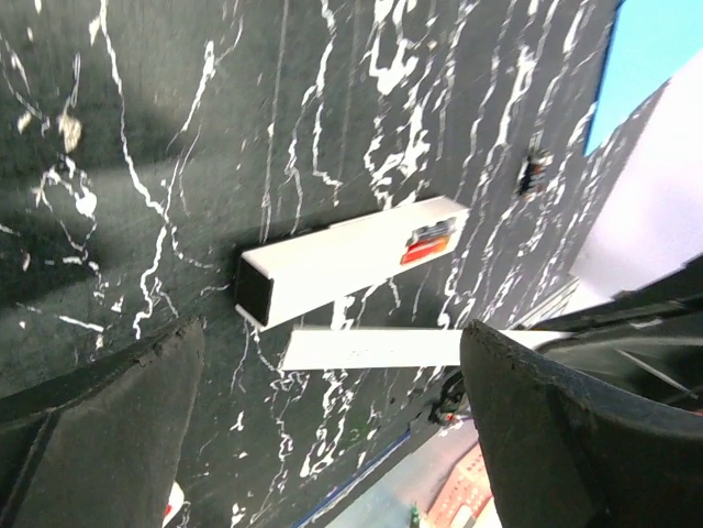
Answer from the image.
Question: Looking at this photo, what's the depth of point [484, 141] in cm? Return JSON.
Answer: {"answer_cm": 31}

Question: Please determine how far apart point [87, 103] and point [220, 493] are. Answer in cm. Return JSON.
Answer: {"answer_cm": 25}

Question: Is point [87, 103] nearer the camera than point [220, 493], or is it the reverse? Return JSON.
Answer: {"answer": "point [87, 103]"}

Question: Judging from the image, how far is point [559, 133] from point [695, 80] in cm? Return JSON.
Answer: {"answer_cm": 37}

